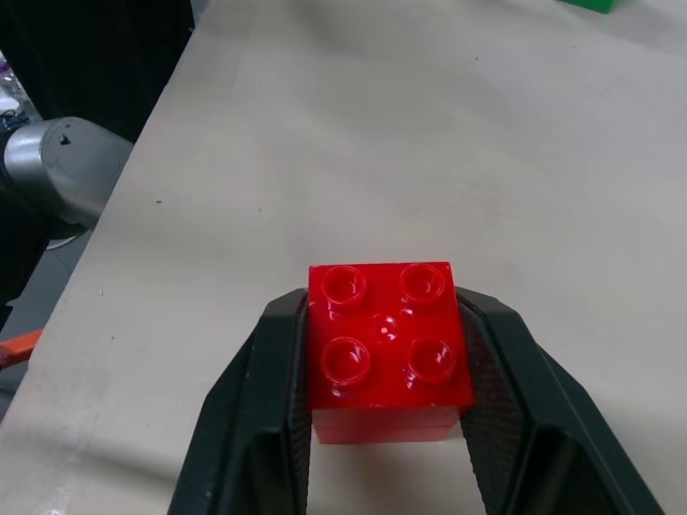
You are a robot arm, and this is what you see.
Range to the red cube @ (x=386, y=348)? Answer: 8.1 cm
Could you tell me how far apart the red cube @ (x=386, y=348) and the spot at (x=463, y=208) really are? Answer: 7.6 cm
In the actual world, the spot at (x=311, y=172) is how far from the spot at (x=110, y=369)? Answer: 8.8 cm
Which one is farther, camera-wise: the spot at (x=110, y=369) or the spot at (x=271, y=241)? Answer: the spot at (x=271, y=241)
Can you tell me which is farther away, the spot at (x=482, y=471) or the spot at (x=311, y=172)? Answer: the spot at (x=311, y=172)
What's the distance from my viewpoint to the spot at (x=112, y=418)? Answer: 10.5 cm
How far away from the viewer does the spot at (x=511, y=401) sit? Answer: 6.2 cm
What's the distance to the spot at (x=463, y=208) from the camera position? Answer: 14.1 cm
